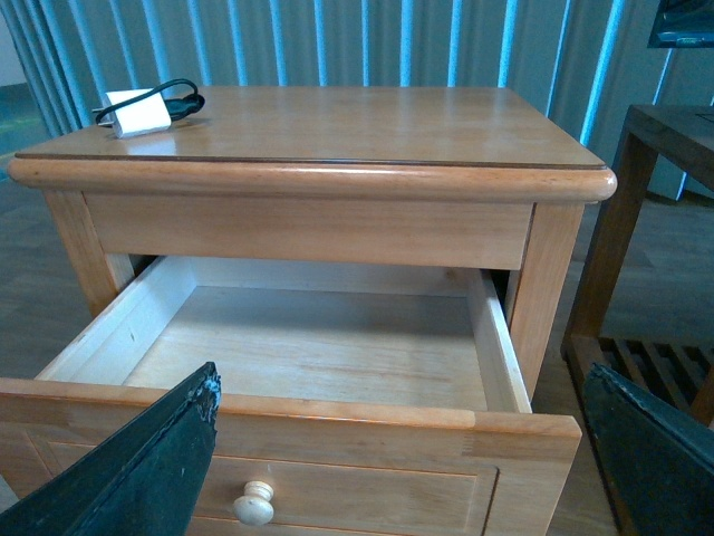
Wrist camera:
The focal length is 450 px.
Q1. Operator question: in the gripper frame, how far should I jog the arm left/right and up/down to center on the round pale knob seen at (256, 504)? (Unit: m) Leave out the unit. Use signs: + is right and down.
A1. -0.069, 0.181

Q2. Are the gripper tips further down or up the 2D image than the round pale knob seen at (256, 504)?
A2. up

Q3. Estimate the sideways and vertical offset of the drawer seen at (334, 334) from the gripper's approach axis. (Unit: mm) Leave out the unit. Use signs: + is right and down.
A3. -34, 219

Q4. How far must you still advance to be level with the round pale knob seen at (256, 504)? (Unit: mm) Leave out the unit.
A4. 83

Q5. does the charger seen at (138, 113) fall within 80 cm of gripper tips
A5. yes

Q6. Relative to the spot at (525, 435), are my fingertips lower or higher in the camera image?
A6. higher

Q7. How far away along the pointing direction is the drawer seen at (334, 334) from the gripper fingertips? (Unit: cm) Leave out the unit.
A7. 29.7

